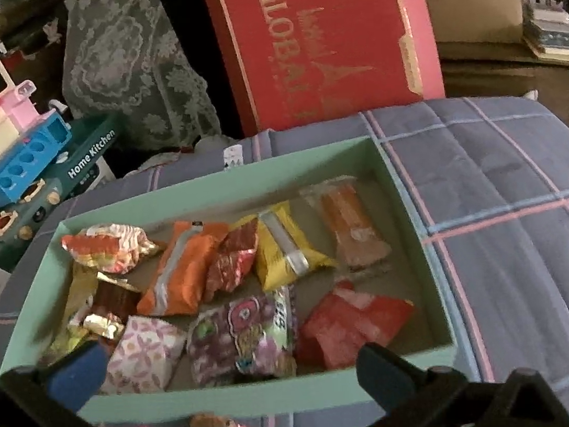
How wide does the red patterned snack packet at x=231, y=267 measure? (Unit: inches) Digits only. 1.4
